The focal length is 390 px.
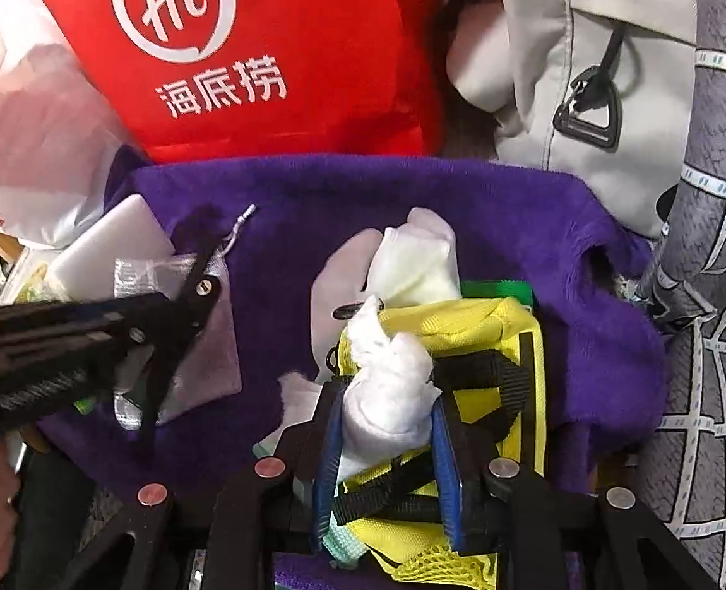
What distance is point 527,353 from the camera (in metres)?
0.116

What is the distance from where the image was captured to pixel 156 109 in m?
0.216

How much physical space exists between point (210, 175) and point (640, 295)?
266mm

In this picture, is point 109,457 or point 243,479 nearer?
point 243,479

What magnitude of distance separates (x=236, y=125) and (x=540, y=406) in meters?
0.220

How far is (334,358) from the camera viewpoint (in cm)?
14.2

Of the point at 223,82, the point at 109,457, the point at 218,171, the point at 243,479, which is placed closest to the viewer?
the point at 243,479

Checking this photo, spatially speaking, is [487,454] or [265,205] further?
[265,205]

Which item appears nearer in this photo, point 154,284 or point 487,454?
point 487,454

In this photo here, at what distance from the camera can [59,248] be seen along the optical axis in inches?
11.82

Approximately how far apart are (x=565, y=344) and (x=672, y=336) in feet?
0.164

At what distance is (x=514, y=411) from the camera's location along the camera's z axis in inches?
4.42

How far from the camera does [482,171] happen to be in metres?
0.188

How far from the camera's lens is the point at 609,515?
0.051 metres

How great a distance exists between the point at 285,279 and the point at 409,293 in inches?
3.64

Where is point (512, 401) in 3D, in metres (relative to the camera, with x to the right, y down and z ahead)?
(0.047, 0.034, 0.113)

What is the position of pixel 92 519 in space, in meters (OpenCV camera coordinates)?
(-0.176, 0.142, 0.172)

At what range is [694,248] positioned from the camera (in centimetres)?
10.3

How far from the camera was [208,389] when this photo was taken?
0.622ft

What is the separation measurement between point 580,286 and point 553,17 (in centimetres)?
12.4

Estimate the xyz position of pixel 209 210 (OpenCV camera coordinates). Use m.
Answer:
(-0.109, -0.060, 0.258)

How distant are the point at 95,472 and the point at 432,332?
18.3 centimetres

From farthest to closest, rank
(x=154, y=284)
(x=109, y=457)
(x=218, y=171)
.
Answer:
(x=218, y=171)
(x=154, y=284)
(x=109, y=457)
